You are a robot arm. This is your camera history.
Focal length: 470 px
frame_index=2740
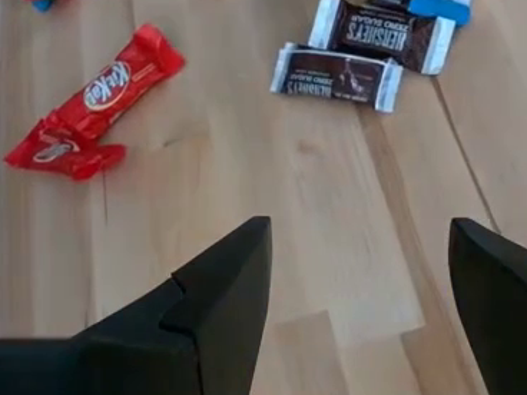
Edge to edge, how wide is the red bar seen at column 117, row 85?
0.027 m.
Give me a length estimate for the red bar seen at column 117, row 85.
0.080 m.
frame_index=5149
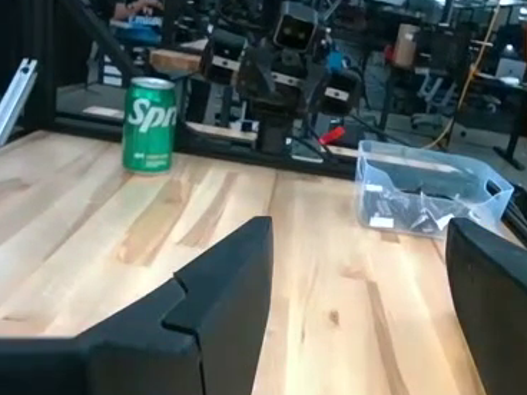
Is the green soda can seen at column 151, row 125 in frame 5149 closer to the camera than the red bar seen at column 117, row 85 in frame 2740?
No.
